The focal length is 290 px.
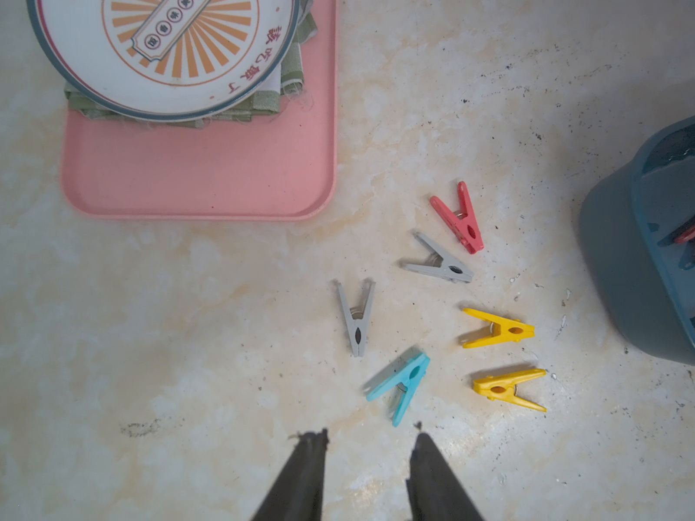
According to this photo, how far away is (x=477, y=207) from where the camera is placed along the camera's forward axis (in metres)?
0.244

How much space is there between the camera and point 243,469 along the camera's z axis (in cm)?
21.8

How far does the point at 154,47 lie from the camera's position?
0.815 ft

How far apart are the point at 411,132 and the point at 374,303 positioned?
0.141 m

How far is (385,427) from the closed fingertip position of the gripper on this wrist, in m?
0.147

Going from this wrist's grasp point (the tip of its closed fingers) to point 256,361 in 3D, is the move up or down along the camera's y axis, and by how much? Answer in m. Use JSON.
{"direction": "down", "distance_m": 0.021}

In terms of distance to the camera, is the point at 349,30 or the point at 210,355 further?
the point at 349,30

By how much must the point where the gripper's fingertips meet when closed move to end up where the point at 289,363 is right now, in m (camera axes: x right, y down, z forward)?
(-0.049, 0.022, 0.136)

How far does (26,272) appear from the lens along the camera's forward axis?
9.58 inches

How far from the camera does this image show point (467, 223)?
233 mm

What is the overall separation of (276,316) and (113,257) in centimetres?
14.1

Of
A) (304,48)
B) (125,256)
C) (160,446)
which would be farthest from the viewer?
(304,48)

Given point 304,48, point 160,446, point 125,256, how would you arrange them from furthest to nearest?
point 304,48 > point 125,256 > point 160,446

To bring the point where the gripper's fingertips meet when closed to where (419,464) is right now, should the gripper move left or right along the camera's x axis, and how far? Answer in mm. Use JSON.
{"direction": "right", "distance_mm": 17}

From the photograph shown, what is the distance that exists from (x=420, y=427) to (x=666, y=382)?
0.662 ft

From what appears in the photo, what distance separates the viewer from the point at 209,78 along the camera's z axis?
24.6cm

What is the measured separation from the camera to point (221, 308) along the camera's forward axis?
23.6 cm

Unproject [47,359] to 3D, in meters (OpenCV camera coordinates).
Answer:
(-0.236, 0.073, 0.233)

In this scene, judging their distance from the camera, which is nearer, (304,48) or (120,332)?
(120,332)

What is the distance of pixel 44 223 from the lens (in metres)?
0.249

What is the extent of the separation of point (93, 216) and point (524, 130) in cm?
36.4

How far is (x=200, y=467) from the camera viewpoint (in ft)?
0.719

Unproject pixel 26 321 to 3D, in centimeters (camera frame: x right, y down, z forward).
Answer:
(-25.5, 4.6, 23.8)

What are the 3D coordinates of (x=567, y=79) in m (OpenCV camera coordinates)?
(0.194, -0.150, 0.258)

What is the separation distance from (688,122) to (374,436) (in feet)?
0.915

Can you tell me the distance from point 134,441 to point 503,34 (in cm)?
44.3

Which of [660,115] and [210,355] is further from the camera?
[660,115]
